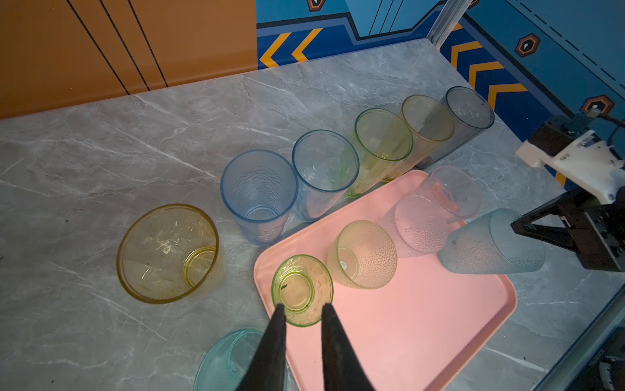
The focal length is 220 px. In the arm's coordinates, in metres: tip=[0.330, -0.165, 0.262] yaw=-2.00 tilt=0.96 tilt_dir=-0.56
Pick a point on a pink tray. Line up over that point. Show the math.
Pink tray: pixel (420, 325)
Spot straight below the gripper: (276, 313)
Error right in the image ≈ 0.220 m
Error up in the image ≈ -0.016 m
Image right, in the arm's axes = (cos(yaw), sin(yaw)) = (cos(-2.00), sin(-2.00)) = (-0.416, -0.909)
Image up, in the arm's axes = (-sin(yaw), cos(yaw)) = (0.909, -0.416)
Move = error right × image right + error up × image up = 0.220 × (-0.416, -0.909) + (-0.016) × (0.909, -0.416) = (-0.106, -0.193) m
Target = tip + move = (0.330, -0.165) + (-0.106, -0.193) = (0.224, -0.358) m
Length of the move = √((-0.106)² + (-0.193)²) = 0.220 m
Lined up before the move (within 0.02 m)? 0.220 ≥ 0.02, so no
